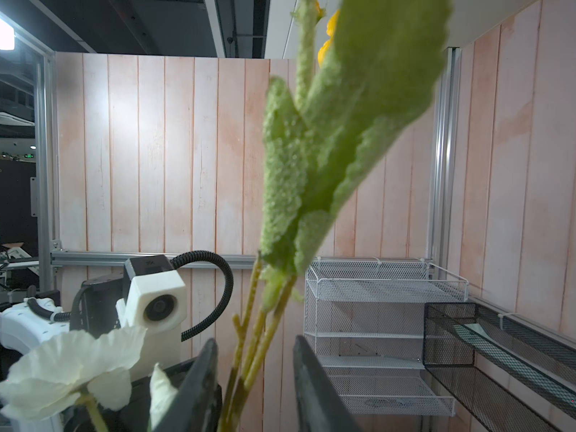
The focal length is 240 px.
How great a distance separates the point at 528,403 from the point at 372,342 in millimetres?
263

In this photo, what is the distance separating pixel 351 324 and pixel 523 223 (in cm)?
40.1

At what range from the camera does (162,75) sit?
0.594 meters

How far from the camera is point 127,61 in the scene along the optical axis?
57.8 centimetres

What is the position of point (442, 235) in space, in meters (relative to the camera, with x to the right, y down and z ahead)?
(0.391, 0.048, 0.686)

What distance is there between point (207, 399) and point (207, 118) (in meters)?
0.654

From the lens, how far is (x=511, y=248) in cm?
54.9

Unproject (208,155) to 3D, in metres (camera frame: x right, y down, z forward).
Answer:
(-0.218, -0.152, 0.622)

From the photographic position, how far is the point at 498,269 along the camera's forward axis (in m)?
0.572

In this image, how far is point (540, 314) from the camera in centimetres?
50.4

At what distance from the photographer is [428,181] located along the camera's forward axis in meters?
0.700

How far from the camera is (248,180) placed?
25.22 inches

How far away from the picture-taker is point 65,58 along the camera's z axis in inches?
21.69

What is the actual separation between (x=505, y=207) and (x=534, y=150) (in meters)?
0.109

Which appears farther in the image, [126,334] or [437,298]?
[437,298]

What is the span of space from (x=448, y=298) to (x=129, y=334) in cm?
62.3

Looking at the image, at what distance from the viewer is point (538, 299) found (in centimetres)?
50.7

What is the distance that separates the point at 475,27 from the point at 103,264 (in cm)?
101.9

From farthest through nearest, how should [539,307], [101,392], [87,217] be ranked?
[87,217] → [539,307] → [101,392]

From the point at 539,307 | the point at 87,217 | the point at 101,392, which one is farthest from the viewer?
the point at 87,217

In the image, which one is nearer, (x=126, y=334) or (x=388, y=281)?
(x=126, y=334)

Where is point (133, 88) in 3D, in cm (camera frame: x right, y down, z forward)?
(-41.1, -31.8, 58.4)

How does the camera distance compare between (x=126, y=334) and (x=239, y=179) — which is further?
(x=239, y=179)
